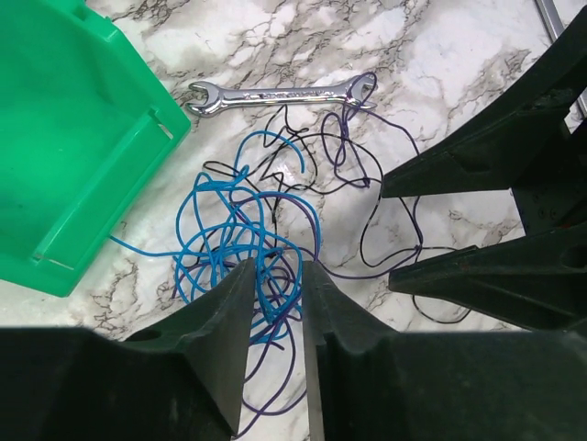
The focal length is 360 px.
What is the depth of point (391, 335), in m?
0.03
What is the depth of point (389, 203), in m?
0.28
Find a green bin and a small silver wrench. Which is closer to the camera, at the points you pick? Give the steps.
Green bin: at (90, 123), depth ≈ 22.5 cm
Small silver wrench: at (347, 92), depth ≈ 28.3 cm
Compare the depths: 22.5 < 28.3
Answer: green bin
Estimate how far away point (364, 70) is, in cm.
29.5
